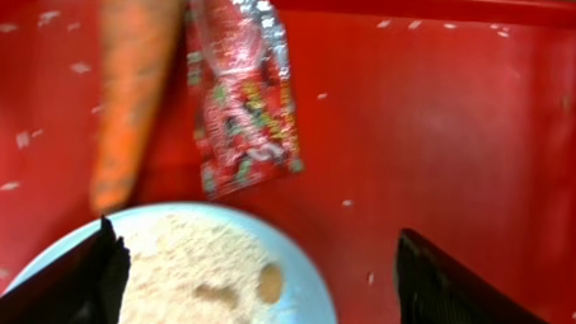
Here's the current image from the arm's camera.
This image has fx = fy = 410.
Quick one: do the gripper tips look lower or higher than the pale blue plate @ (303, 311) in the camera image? Higher.
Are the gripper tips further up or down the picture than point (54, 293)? Up.
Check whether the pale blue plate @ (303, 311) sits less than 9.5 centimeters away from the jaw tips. No.
